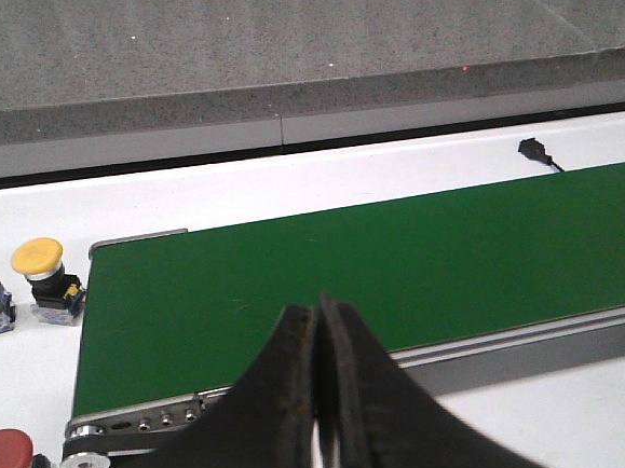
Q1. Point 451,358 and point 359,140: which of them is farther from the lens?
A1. point 359,140

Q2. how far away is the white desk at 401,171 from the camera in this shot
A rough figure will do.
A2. about 61 centimetres

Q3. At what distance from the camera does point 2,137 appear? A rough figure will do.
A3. about 56 centimetres

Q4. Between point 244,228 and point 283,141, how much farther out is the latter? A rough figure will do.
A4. about 18 centimetres

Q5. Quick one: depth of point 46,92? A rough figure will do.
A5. about 56 centimetres

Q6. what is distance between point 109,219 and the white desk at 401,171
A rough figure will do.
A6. about 32 centimetres

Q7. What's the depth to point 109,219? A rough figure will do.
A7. about 56 centimetres

